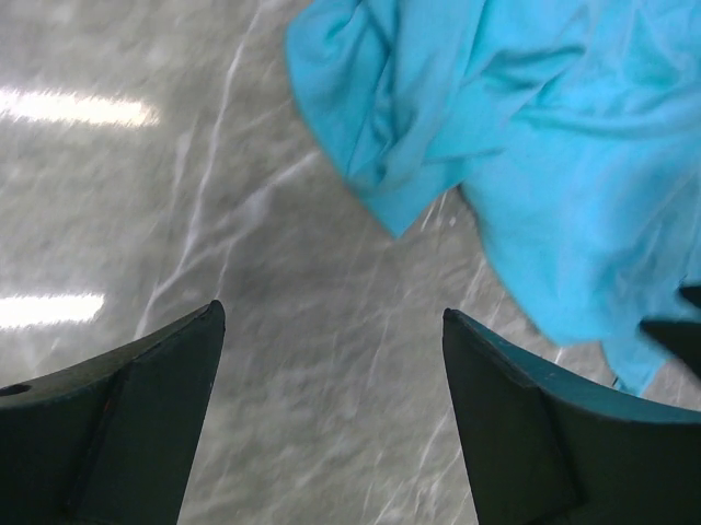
- Check whether the distance from the camera to the spot at pixel 54,415 is below 14 cm.
- Yes.
- Do you think the spot at pixel 315,422 or the spot at pixel 213,60 is closer to the camera?
- The spot at pixel 213,60.
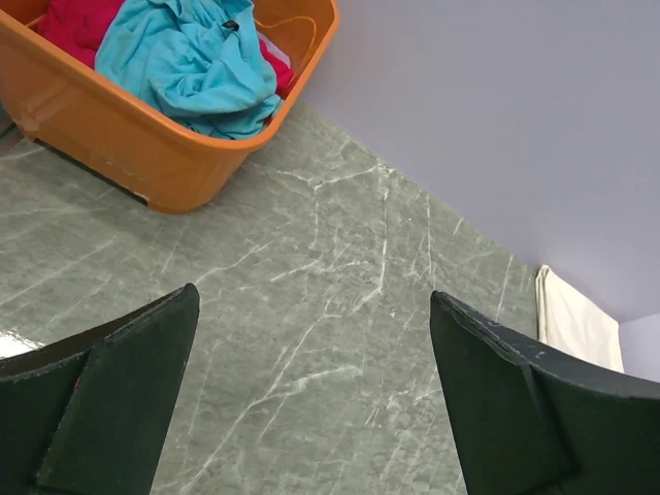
- Check whether the distance from the camera to the spot at pixel 365,106 is below 40 cm.
- No.
- Do you think the spot at pixel 123,363 or the spot at pixel 371,137 is closer to the camera?
- The spot at pixel 123,363.
